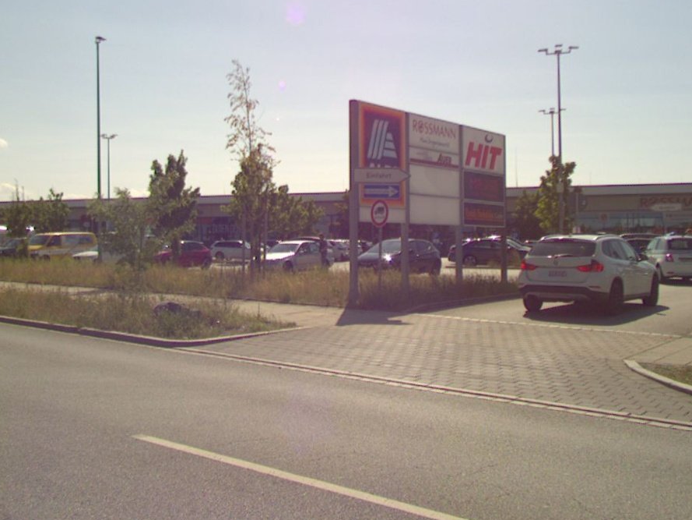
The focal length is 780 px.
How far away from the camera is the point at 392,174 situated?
16.7m

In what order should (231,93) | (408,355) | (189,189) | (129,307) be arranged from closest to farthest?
(408,355)
(129,307)
(231,93)
(189,189)

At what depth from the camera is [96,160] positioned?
112 feet

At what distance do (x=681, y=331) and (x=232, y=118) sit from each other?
1297 centimetres

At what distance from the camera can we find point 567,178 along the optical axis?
44148mm

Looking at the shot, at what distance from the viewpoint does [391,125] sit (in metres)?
19.3

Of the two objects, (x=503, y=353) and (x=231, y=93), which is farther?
(x=231, y=93)

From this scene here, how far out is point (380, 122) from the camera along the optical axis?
18874mm

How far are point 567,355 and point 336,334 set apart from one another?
11.9 ft

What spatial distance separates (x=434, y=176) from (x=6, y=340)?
496 inches

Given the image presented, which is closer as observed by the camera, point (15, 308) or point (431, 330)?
point (431, 330)

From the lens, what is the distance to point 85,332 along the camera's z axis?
40.8 ft

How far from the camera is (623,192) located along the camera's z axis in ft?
237

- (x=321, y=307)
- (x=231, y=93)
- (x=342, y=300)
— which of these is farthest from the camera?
(x=231, y=93)

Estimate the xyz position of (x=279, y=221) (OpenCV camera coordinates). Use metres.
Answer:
(-2.47, -1.37, 28.06)

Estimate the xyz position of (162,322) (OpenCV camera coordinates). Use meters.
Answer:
(-3.02, 1.00, 12.56)

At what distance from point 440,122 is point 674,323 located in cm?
875

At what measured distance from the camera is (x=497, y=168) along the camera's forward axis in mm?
24034

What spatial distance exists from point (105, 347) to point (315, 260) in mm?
20738

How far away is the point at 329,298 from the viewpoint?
19.0 meters

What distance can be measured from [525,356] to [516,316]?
16.9 feet

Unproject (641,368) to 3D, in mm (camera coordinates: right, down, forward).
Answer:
(3487, 1241, 9885)

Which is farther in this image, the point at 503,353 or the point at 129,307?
the point at 129,307
